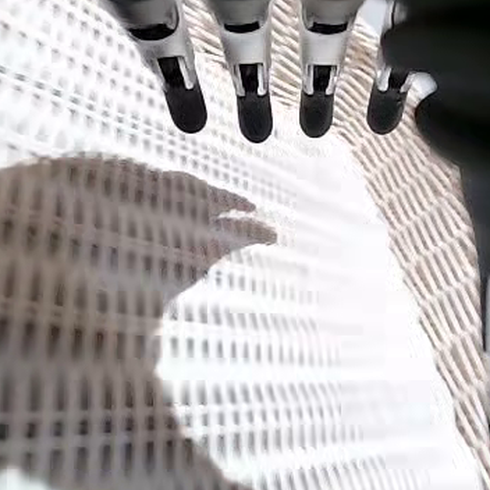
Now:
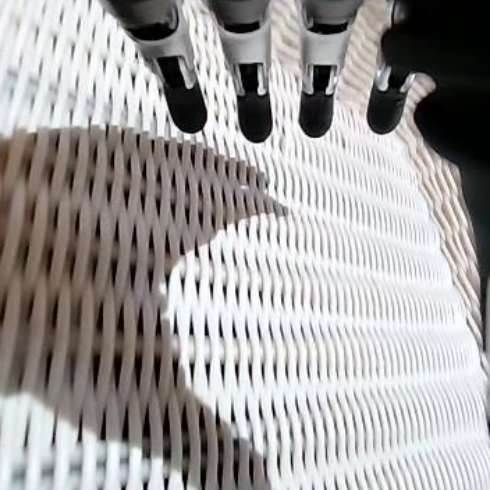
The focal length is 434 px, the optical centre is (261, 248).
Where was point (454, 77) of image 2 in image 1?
on the gripper
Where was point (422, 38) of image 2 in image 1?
on the gripper
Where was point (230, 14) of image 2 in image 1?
on the gripper
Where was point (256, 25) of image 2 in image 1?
on the gripper
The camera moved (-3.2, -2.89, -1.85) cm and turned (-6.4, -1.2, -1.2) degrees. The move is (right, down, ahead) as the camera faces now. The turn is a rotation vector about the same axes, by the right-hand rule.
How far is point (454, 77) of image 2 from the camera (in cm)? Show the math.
In image 1: it moves with the camera, so can't triangulate
Depth ~ 5.4 cm
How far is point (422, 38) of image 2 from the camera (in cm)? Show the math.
In image 1: it moves with the camera, so can't triangulate
Depth ~ 5.4 cm
